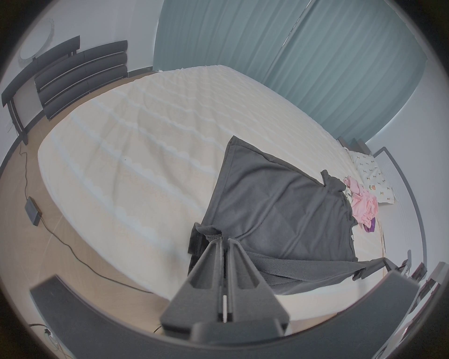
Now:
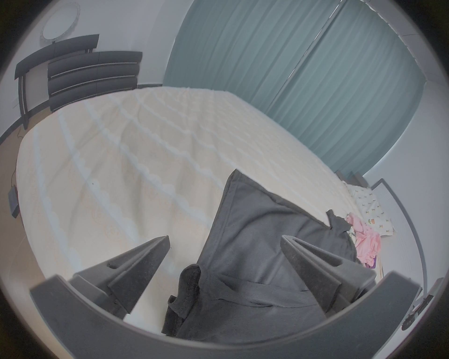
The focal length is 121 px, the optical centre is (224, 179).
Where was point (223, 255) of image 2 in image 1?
[228, 195]
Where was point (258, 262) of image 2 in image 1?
[255, 202]
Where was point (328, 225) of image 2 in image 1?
[322, 183]
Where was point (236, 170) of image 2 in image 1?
[233, 136]
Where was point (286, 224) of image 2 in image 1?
[278, 177]
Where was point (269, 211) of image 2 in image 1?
[263, 166]
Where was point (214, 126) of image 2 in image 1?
[211, 102]
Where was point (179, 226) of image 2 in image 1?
[195, 178]
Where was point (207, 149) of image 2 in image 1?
[208, 123]
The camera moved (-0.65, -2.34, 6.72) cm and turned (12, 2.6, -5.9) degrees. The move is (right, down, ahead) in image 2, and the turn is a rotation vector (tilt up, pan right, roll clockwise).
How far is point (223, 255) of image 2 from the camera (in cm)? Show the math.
Same point in image 1: (228, 195)
Lens distortion: too large to triangulate
Estimated depth ≈ 14.1 cm
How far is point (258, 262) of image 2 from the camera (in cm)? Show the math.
Same point in image 1: (255, 202)
Lens distortion: too large to triangulate
Estimated depth ≈ 15.0 cm
